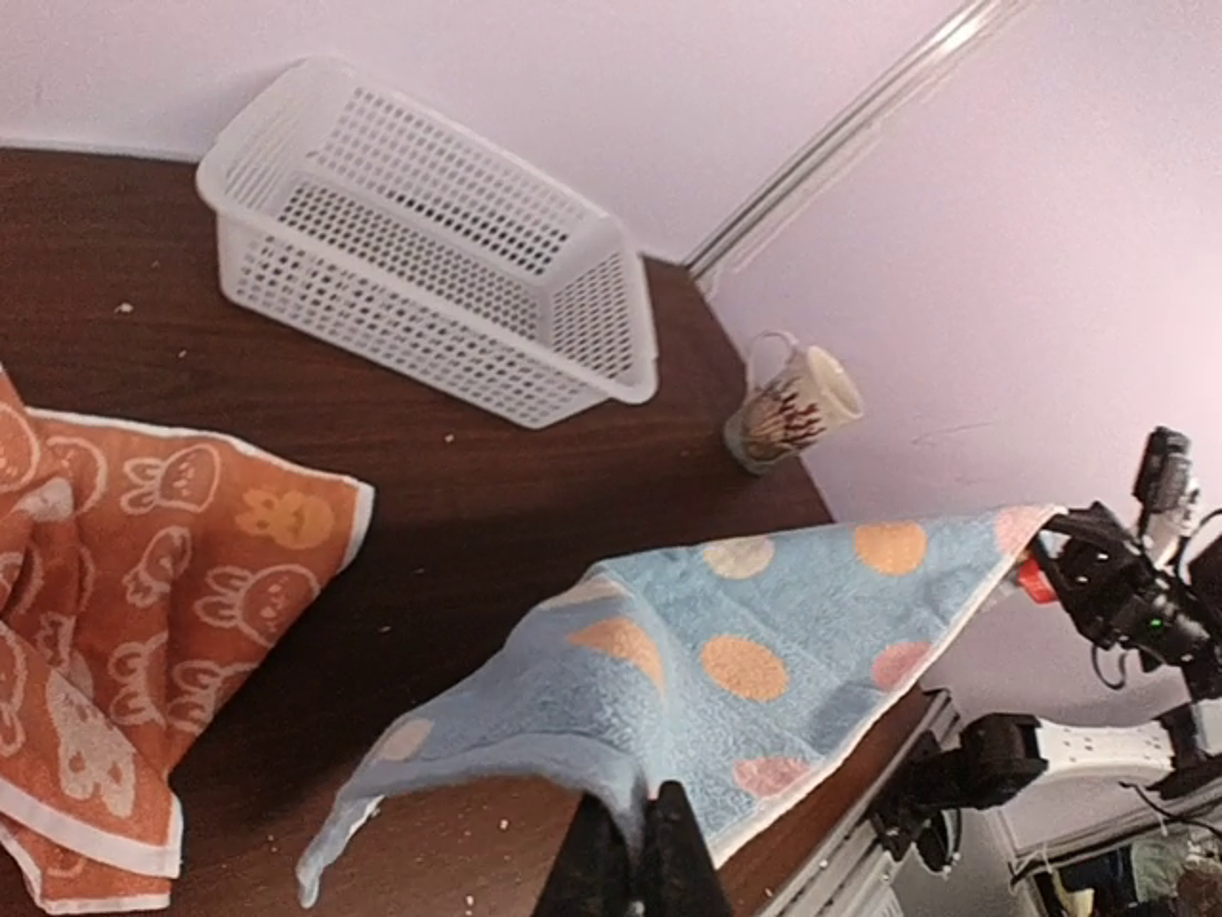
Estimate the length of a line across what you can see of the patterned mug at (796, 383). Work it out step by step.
Actual span ≈ 14.7 cm
Edge pixels: (724, 425), (836, 361)
Apparent span = √((836 - 724)² + (425 - 361)²) = 129 px
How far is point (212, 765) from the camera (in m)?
0.242
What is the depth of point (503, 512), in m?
0.452
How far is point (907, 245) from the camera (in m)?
0.771
